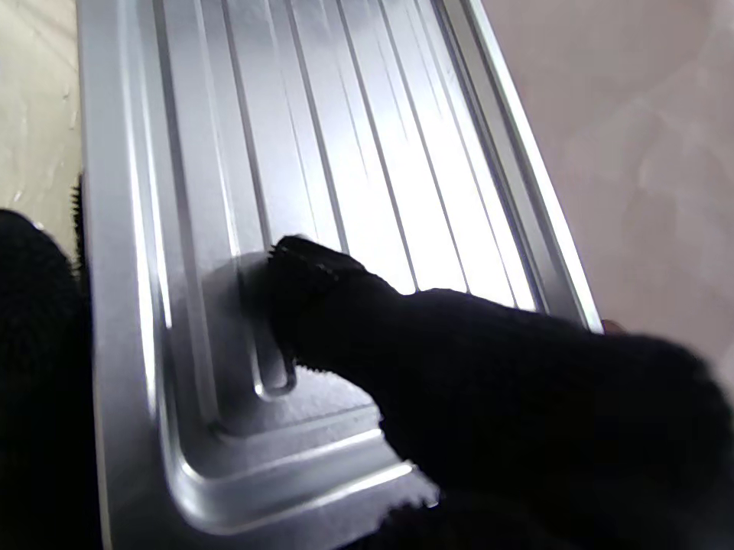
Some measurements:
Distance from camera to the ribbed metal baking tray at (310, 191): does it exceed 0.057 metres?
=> yes
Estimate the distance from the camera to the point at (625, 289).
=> 0.536 metres
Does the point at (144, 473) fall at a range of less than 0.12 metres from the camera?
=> yes
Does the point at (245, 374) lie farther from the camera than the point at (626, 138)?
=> no
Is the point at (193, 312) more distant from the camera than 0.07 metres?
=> yes
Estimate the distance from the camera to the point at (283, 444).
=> 0.101 metres
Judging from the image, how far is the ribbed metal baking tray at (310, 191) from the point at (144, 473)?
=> 0.092 metres
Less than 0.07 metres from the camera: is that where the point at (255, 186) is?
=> no
